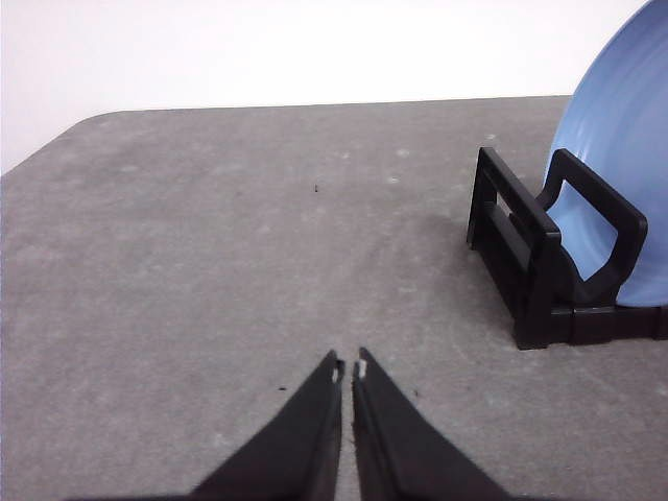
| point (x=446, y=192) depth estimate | 0.46 m |
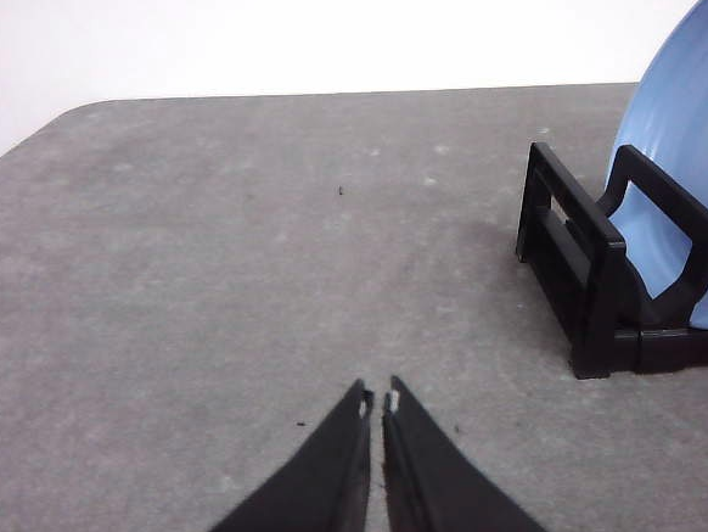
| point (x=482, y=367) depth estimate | 0.29 m |
